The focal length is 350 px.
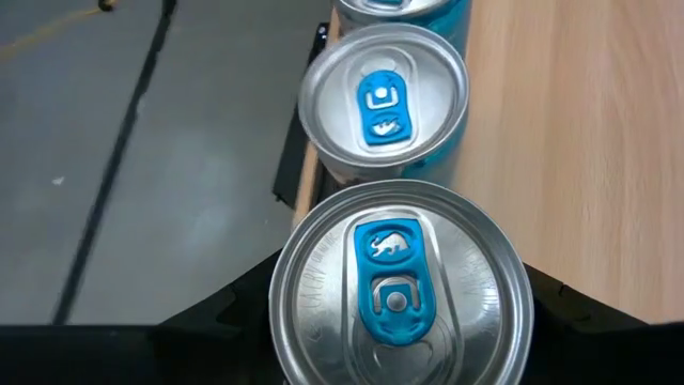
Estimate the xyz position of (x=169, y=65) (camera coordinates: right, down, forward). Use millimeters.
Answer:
(-843, -627, 1647)

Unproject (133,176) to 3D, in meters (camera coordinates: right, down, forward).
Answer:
(-0.906, -0.083, 1.467)

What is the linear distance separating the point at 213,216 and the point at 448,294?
134.5cm

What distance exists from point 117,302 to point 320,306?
1.523 meters

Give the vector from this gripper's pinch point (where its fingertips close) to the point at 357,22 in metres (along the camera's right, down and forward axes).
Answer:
(-0.006, -0.079, 0.010)

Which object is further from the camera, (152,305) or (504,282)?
(152,305)

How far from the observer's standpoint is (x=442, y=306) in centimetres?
7.2

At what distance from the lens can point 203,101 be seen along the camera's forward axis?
152.4 cm

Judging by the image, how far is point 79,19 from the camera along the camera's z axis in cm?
188.2

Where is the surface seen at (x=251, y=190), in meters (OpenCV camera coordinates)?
(-0.354, -0.021, 1.310)

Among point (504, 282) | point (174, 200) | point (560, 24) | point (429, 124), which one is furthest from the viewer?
point (174, 200)

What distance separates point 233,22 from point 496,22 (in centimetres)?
168.4

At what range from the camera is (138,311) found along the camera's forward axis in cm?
124.5

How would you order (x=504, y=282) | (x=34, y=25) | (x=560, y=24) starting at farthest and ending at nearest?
(x=34, y=25)
(x=560, y=24)
(x=504, y=282)

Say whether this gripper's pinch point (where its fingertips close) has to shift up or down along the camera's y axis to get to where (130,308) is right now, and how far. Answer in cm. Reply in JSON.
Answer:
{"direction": "down", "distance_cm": 39.2}

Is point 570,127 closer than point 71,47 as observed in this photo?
Yes

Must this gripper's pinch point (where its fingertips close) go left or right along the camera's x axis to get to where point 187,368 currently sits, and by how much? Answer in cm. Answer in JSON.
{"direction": "left", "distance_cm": 2.9}

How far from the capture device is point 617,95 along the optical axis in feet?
0.736

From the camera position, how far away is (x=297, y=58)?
149.3cm

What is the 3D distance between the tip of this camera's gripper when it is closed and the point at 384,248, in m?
0.034

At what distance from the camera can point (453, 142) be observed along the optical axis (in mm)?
100

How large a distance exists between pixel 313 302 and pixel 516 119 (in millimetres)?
215

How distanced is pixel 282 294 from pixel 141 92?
6.193 feet

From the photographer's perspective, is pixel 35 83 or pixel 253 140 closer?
pixel 253 140

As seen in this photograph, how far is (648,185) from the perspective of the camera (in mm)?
202

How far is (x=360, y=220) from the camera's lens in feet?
0.263

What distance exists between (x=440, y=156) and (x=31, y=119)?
228.3cm
